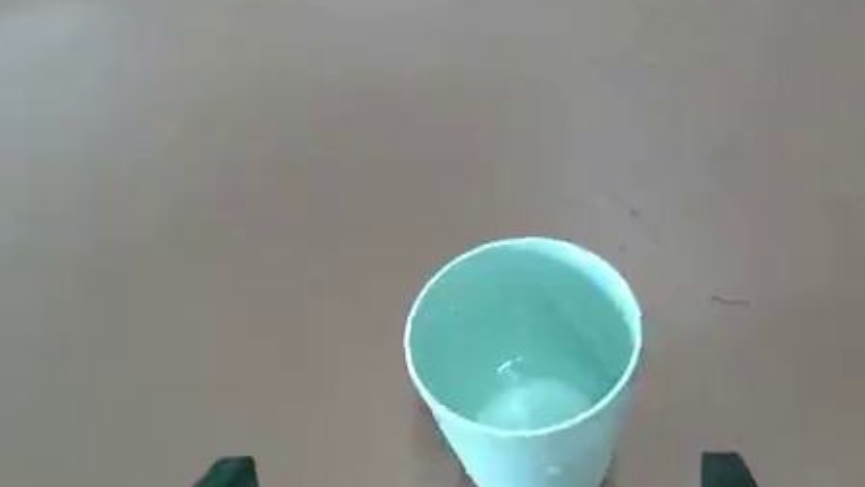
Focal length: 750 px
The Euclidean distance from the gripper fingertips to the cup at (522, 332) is 14 cm.
